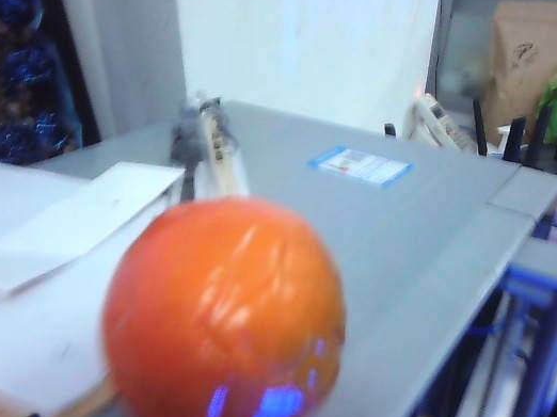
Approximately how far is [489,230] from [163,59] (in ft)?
1.477

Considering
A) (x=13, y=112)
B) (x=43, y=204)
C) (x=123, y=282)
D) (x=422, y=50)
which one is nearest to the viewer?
(x=123, y=282)

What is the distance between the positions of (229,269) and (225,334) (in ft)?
0.056

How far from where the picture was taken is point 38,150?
19.66 inches

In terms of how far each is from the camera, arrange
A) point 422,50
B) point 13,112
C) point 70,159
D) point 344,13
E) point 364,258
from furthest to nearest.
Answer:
point 422,50 → point 344,13 → point 13,112 → point 70,159 → point 364,258

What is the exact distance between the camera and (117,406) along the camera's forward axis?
0.168 m

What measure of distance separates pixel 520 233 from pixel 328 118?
549 mm

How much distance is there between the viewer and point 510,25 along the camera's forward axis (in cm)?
94.5

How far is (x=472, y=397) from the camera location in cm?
35.8

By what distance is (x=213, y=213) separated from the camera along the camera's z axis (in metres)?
0.145

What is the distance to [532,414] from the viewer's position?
292 millimetres

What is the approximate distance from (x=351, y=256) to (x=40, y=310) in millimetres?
150

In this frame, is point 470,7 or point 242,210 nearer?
point 242,210

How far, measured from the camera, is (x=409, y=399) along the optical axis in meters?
0.173

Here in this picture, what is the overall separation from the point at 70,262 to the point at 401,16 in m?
0.784

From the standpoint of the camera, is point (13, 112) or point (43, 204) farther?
point (13, 112)

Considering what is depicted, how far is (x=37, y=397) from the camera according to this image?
0.553 ft

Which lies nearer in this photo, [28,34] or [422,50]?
[28,34]

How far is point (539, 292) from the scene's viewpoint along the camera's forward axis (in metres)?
0.261

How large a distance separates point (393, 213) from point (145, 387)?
0.658 ft

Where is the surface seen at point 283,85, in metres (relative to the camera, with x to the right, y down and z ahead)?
(0.007, -0.175, 0.699)

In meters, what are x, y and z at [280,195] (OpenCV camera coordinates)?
(0.001, -0.008, 0.315)

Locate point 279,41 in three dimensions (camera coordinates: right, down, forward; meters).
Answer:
(0.001, -0.226, 0.665)
